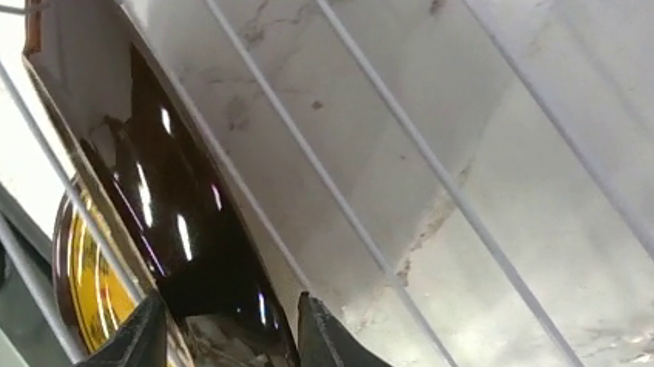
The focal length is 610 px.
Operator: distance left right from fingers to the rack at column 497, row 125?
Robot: 2.7 in right.
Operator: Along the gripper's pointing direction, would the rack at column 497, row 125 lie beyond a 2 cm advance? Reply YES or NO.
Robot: YES.
